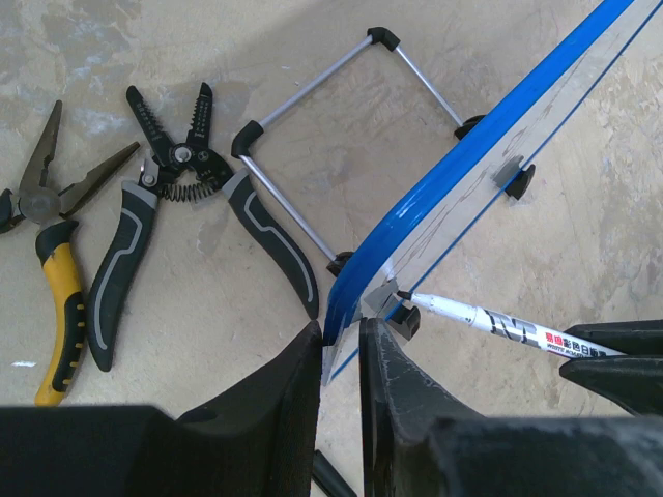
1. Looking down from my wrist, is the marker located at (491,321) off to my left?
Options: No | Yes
No
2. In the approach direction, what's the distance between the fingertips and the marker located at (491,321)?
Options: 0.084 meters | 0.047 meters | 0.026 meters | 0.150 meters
0.026 meters
